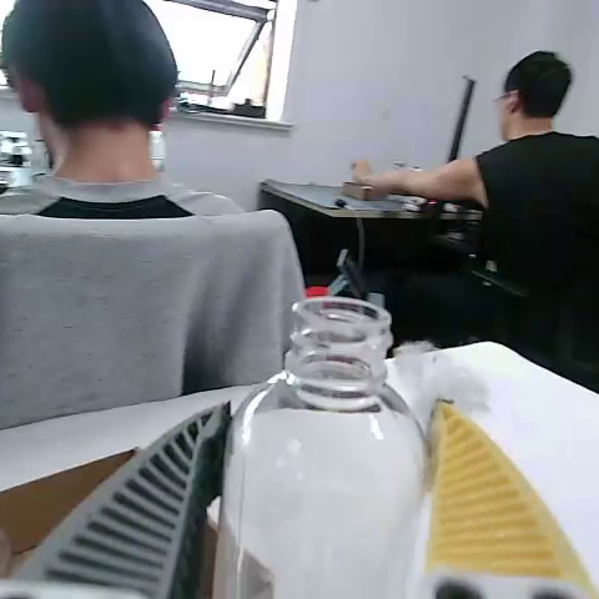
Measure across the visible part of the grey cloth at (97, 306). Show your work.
True size: about 17.2 cm
Edge pixels: (96, 409), (98, 221)
Size in the image = sqrt((98 - 96)^2 + (409 - 221)^2) = 188 px
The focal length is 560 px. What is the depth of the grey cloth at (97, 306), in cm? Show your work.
Depth = focal length * true size / size in the image = 560 * 17.2 / 188 = 51.2 cm
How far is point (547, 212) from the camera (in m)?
1.608
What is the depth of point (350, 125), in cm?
273.9
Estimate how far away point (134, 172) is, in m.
0.647
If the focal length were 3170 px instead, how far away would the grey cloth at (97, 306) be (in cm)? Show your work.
Depth = focal length * true size / size in the image = 3170 * 17.2 / 188 = 290.0 cm
